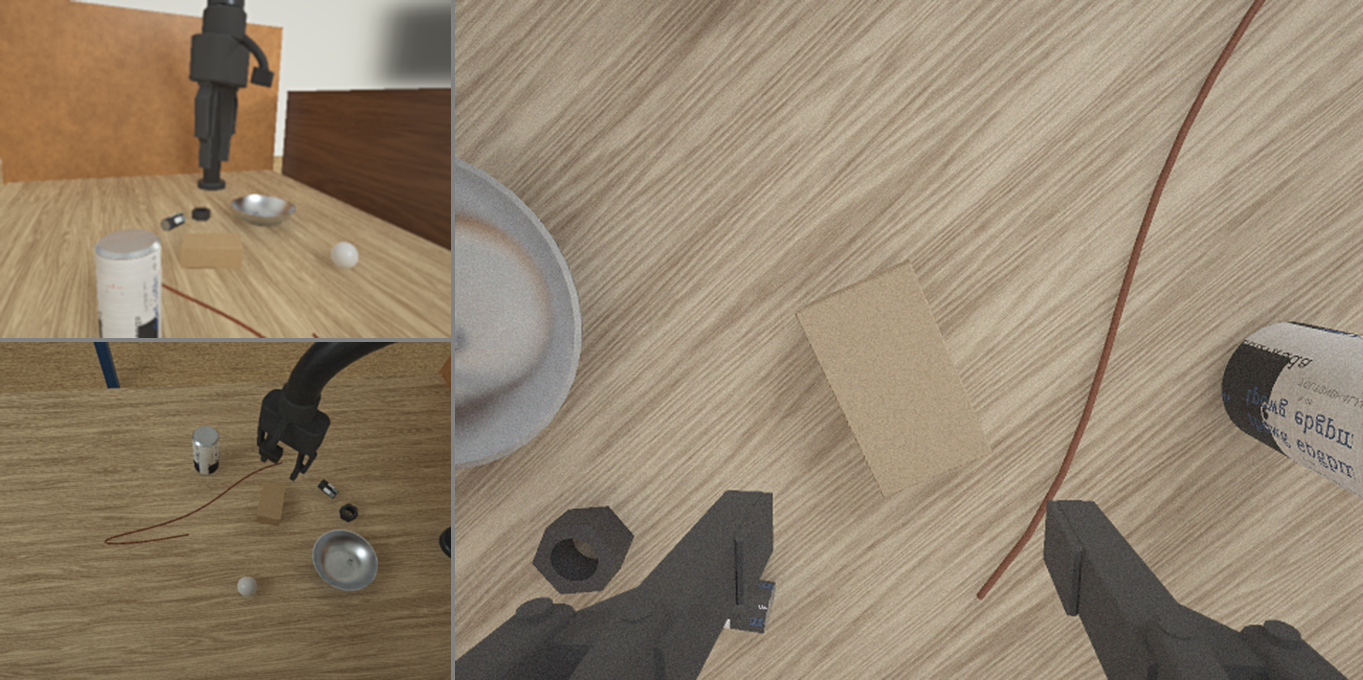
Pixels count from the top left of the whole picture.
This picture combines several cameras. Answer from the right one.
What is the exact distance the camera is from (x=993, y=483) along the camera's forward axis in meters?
0.308

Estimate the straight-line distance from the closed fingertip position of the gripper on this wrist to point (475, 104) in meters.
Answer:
0.295

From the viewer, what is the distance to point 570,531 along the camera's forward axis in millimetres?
286

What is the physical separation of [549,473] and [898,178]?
24.7cm

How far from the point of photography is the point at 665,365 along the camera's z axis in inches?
11.47

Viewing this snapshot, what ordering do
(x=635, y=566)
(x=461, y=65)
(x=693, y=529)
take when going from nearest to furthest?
(x=693, y=529) → (x=461, y=65) → (x=635, y=566)

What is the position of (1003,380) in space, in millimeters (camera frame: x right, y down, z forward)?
(51, 22, 297)

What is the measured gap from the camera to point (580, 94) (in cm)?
26.6

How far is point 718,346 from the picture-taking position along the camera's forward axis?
290mm

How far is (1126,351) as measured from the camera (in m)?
0.295

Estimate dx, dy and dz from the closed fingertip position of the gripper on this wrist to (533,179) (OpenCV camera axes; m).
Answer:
(-0.185, -0.123, 0.144)

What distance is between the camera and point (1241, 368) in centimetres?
28.1

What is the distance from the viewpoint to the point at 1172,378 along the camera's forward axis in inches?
11.76

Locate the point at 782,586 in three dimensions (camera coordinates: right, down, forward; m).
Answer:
(-0.073, 0.142, 0.317)

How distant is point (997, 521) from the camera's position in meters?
0.312

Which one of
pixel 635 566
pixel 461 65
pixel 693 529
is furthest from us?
pixel 635 566

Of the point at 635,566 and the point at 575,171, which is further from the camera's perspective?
the point at 635,566

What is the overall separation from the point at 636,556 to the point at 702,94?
0.251 meters

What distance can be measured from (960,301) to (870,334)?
6.0 centimetres

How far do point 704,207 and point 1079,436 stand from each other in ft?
0.753

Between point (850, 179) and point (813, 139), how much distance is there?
2.6 cm

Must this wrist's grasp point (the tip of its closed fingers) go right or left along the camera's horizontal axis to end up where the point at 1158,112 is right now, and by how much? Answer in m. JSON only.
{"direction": "right", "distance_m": 0.124}

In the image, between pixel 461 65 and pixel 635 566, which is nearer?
pixel 461 65

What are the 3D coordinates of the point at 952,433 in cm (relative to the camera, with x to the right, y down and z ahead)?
(2.1, 4.4, 26.3)

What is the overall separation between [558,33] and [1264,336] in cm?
37.6

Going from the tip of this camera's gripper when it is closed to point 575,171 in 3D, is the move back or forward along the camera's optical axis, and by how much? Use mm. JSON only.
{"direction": "forward", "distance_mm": 144}

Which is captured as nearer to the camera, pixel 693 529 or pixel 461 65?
pixel 693 529
